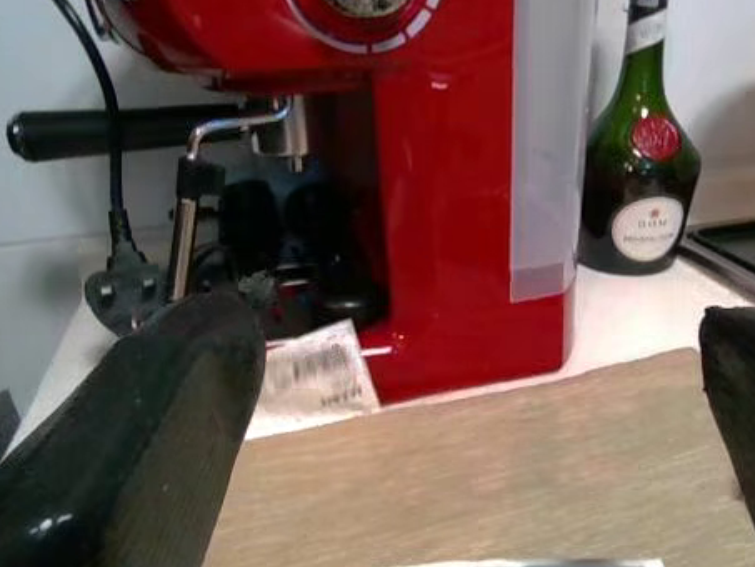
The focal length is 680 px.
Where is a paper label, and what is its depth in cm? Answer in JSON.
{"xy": [315, 384], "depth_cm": 35.7}
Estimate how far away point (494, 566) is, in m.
0.23
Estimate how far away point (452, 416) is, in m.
0.37
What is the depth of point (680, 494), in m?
0.30
